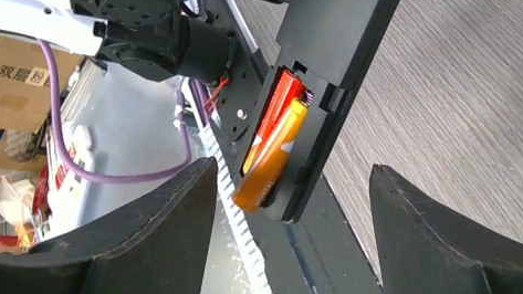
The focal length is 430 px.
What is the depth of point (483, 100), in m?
0.282
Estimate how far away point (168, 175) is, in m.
0.388
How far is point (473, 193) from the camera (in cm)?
27.7
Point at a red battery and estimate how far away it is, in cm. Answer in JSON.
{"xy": [290, 87], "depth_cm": 14.6}
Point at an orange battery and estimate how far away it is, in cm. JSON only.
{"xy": [262, 176], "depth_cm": 14.6}
